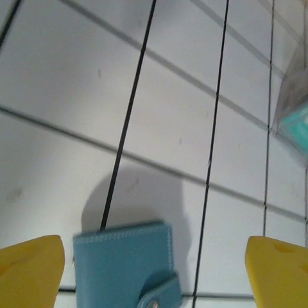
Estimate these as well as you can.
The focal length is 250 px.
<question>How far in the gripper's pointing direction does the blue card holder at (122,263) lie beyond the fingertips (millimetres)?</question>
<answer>48 mm</answer>
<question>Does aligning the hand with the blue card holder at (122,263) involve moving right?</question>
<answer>no</answer>
